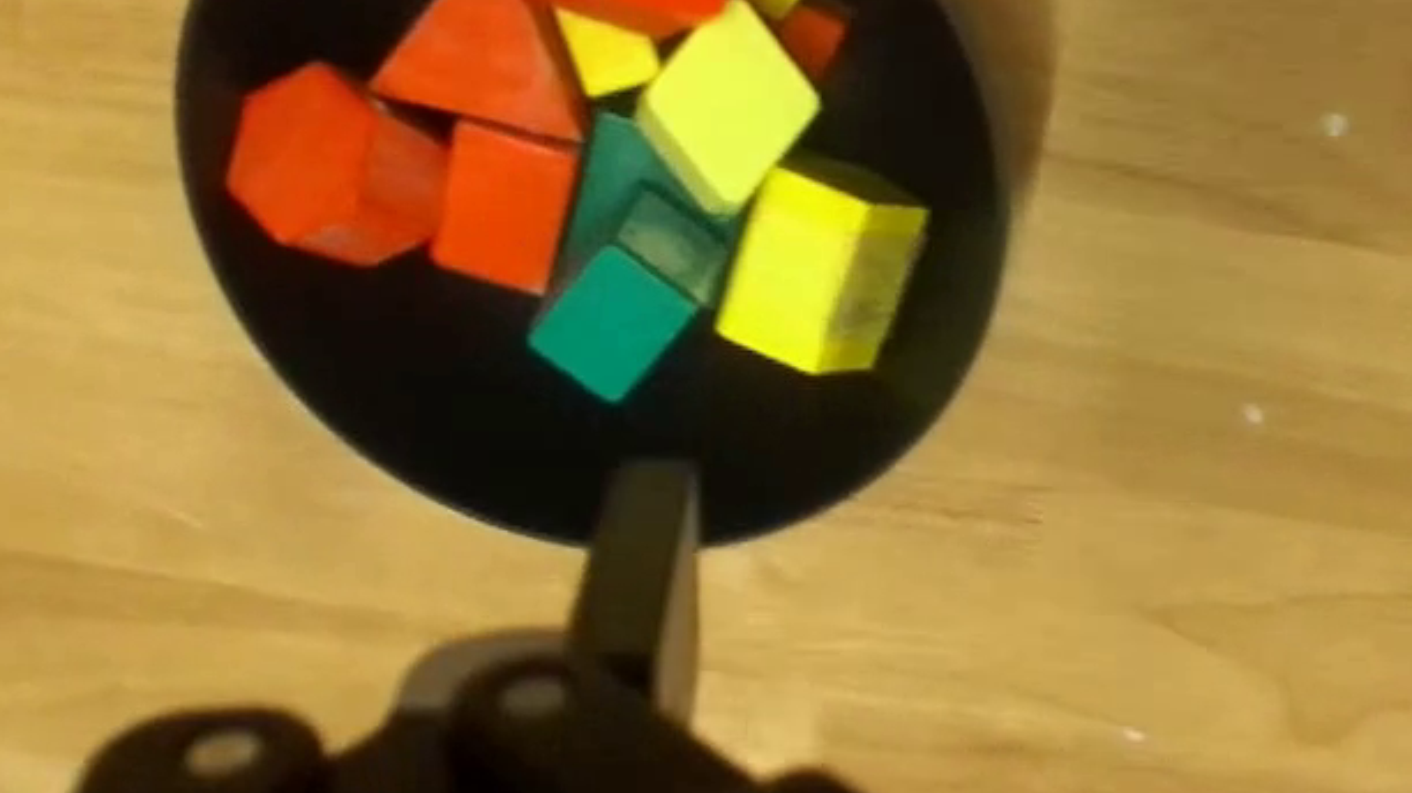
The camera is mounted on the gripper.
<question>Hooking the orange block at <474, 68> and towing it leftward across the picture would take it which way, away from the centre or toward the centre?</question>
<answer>Away from the centre.</answer>
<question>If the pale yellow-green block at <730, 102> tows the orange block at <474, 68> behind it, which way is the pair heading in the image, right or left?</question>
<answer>Right.</answer>
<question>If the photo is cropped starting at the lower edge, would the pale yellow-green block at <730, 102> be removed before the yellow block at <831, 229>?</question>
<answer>No.</answer>
